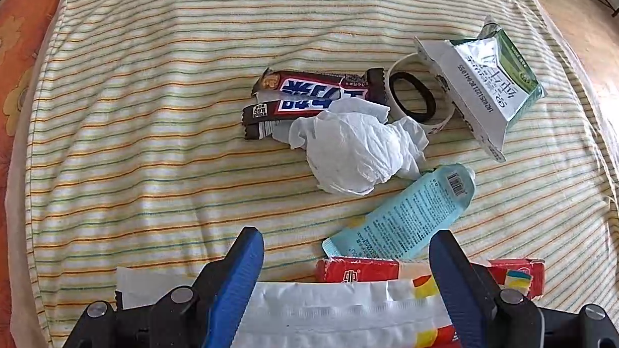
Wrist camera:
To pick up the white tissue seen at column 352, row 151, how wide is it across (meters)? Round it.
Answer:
0.05 meters
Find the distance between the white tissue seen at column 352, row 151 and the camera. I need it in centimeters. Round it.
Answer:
It's about 15 centimeters away.
